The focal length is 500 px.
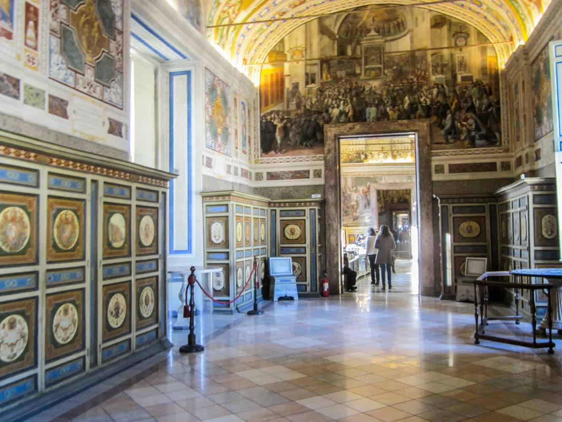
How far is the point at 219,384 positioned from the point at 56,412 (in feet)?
6.19

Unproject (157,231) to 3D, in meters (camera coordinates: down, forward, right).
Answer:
(0.35, 8.20, -2.05)

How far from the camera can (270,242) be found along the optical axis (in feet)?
50.5

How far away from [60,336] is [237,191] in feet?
22.7

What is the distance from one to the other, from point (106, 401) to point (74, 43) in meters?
4.95

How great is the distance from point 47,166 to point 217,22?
8.89 m

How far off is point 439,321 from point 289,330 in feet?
10.7

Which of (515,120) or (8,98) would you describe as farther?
(515,120)

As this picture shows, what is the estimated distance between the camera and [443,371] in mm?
6686

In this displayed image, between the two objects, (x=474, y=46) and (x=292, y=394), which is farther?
(x=474, y=46)

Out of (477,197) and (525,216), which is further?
(477,197)

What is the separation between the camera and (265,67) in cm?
1657

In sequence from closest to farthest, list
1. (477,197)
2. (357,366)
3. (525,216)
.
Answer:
(357,366) → (525,216) → (477,197)

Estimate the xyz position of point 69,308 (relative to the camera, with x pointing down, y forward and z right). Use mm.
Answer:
(1164, 5917, -2534)

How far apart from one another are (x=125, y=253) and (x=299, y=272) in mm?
8671

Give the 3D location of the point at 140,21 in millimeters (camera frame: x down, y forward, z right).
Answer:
(-3678, 9607, -2726)

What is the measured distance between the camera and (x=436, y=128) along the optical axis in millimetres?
15376

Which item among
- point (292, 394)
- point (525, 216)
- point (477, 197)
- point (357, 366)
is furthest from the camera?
point (477, 197)

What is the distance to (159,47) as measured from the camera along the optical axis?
36.8 ft

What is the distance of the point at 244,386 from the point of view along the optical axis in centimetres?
611

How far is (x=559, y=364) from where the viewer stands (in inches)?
275

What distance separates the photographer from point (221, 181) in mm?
13563

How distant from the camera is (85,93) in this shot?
7.37 meters
